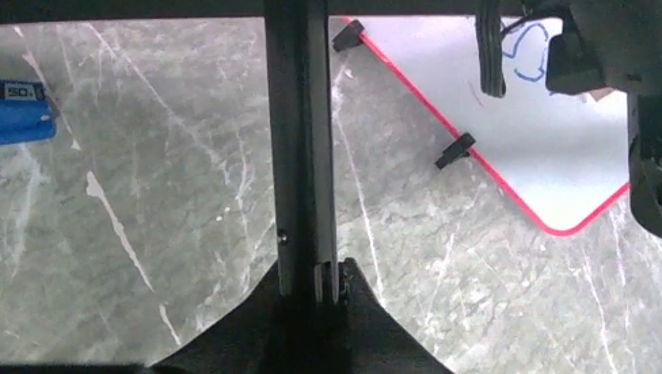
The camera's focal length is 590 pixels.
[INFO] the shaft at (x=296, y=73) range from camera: 0.089 m
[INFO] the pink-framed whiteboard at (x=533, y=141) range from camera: 0.533 m
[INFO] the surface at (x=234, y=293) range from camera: 0.426 m
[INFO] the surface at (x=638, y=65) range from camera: 0.170 m
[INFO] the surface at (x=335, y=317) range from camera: 0.099 m
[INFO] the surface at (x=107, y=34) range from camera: 0.496 m
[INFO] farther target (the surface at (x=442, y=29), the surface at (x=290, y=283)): The surface at (x=442, y=29)
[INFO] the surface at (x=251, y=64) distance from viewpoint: 0.536 m
